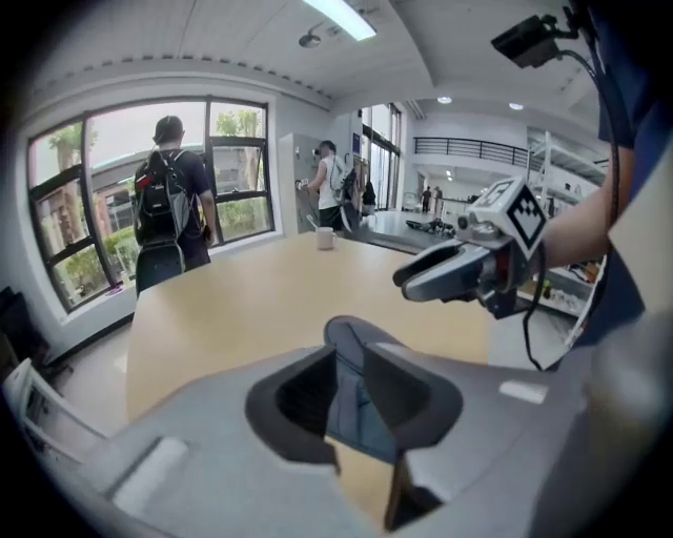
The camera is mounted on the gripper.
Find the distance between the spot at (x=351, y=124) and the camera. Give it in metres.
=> Maybe 2.778 metres.
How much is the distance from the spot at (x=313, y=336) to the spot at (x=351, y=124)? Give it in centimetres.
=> That's roughly 410.1 centimetres.
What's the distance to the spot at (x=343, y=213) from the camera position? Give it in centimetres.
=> It's roughly 194.1 centimetres from the lens.
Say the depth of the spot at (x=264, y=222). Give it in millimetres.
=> Roughly 2518 millimetres.
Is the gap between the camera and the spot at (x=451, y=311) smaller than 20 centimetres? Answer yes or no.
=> no
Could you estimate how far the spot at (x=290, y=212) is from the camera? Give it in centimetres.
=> The depth is 215.7 centimetres.
